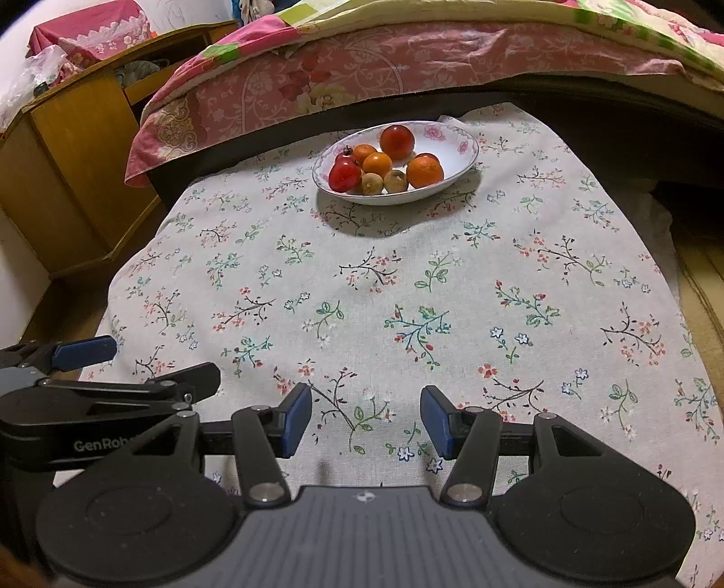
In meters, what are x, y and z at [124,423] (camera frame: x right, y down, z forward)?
(-0.083, 0.038, 0.090)

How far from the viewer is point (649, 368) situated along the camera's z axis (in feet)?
0.544

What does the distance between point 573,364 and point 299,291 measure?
0.219m

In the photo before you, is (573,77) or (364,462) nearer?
(364,462)

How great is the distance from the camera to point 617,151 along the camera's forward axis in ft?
1.381

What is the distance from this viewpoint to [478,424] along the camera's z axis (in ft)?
0.283

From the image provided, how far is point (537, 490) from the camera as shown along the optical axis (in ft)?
0.170

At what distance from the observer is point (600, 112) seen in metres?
0.376

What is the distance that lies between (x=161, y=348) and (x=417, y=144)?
366 mm

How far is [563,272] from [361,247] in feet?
0.576

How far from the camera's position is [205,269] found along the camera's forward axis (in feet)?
1.089

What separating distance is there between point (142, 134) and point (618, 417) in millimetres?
720

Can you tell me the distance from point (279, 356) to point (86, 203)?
840mm

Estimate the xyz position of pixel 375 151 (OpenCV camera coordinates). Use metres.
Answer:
(0.013, -0.192, 0.365)

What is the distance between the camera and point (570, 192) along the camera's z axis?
0.930 ft

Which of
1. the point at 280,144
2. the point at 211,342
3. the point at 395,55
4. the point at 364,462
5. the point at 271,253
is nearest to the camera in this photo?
the point at 364,462

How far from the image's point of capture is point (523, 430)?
0.088 metres

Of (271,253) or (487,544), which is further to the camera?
(271,253)

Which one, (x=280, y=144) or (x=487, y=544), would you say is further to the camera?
(x=280, y=144)

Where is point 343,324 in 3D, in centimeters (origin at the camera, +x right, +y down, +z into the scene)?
(-1.6, 0.8, 25.0)

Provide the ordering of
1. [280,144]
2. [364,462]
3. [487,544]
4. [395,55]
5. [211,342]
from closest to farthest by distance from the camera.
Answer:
[487,544] → [364,462] → [211,342] → [395,55] → [280,144]

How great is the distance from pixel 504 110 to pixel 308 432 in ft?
1.581

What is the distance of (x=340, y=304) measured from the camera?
0.262m
